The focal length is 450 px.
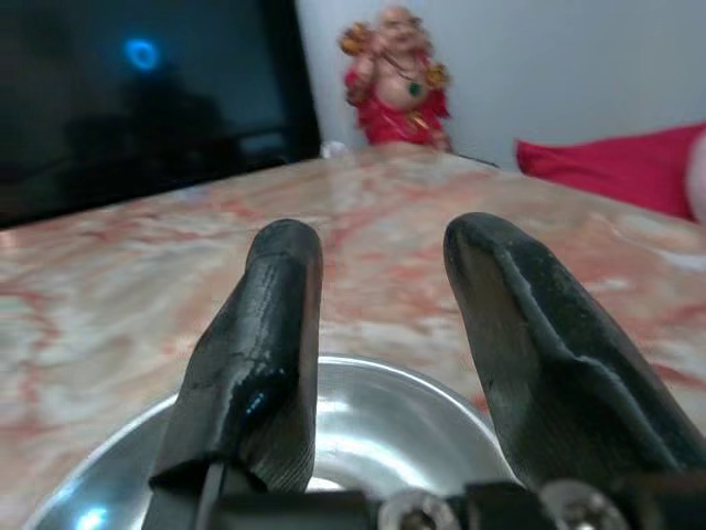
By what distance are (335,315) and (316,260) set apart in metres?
0.247

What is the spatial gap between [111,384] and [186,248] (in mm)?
239

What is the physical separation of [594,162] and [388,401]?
809mm

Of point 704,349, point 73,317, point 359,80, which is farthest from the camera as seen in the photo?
point 359,80

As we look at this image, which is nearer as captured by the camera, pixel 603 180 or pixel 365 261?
pixel 365 261

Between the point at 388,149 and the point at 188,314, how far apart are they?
60.3 cm

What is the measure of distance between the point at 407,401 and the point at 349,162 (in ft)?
2.155

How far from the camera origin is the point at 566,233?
395mm

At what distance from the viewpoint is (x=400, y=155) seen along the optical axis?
826 millimetres

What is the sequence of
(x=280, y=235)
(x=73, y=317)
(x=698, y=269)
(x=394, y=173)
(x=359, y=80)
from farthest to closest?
(x=359, y=80), (x=394, y=173), (x=73, y=317), (x=698, y=269), (x=280, y=235)

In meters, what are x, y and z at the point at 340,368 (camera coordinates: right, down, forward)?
(-0.006, 0.052, 0.217)

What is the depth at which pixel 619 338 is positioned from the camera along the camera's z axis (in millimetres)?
62

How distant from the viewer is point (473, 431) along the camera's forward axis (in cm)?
17.7

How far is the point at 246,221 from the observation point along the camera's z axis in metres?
0.570

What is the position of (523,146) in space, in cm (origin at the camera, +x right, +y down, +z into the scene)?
(34.1, -22.8, 88.9)

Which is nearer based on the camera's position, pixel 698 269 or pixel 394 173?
pixel 698 269

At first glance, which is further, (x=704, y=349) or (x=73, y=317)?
(x=73, y=317)

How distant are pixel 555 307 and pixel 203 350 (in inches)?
2.00

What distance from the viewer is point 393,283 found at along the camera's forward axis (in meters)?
0.359

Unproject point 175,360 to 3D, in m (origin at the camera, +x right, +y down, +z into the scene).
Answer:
(-0.123, 0.069, 0.309)

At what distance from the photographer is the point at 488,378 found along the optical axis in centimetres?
8.3

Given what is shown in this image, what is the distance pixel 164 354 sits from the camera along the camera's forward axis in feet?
1.041

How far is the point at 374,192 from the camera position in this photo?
601 mm
